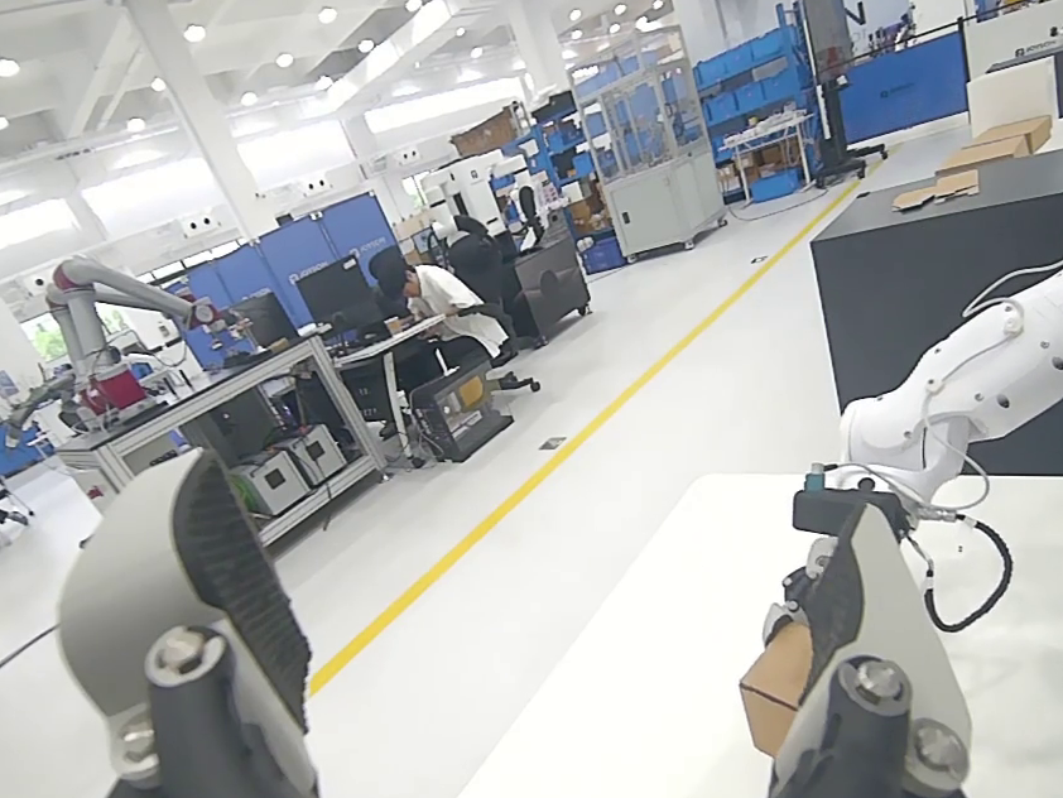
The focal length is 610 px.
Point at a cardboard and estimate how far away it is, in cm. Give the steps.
Location: (777, 681)
Opposite edges: (752, 736), (799, 622)
Apparent size = √((799 − 752)² + (736 − 622)²) = 123 px
Real size ≈ 10.4 cm
Depth = focal length × real size / apparent size = 610 × 10.4 / 123 = 51.6 cm
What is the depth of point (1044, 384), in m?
0.47
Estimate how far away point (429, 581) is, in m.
2.37
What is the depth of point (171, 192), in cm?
658.3
